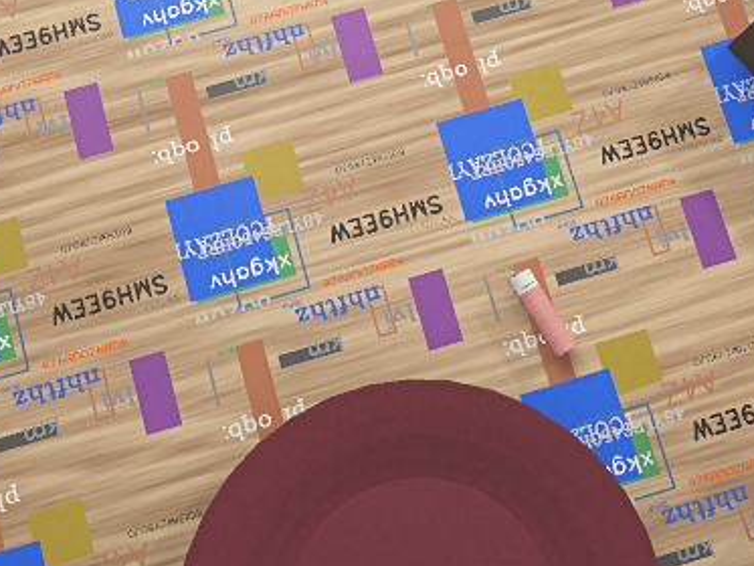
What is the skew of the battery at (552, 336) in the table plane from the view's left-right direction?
59°

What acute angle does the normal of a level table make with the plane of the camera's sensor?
84°

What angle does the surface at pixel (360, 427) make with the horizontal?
20°

